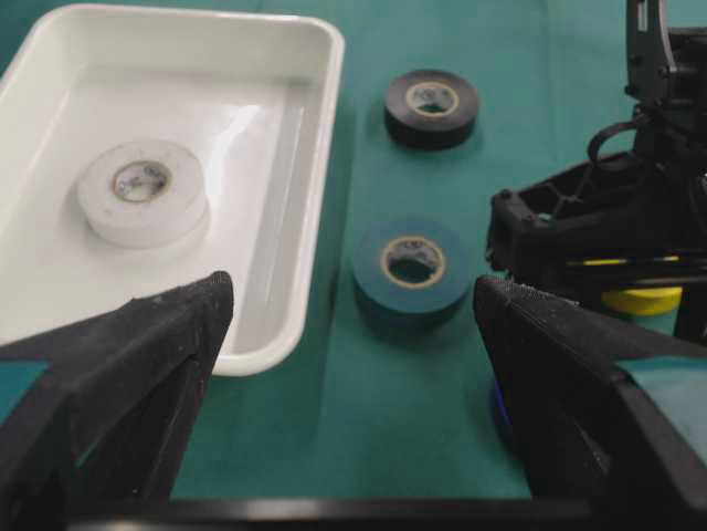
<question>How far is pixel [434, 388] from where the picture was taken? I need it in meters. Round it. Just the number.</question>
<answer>0.38</answer>
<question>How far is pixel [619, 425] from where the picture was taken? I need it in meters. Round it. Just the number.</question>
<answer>0.10</answer>
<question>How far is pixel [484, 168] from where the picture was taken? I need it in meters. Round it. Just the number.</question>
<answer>0.48</answer>
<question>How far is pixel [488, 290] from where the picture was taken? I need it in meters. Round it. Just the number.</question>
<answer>0.15</answer>
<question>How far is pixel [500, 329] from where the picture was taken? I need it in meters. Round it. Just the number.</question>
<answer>0.15</answer>
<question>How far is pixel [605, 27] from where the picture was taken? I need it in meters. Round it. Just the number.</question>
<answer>0.58</answer>
